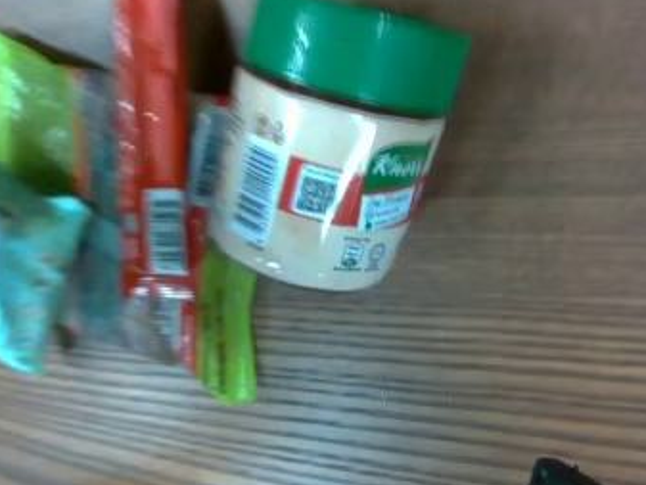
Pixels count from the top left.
the green lid grasp width (cm): 2
the green lid camera range (cm): 16
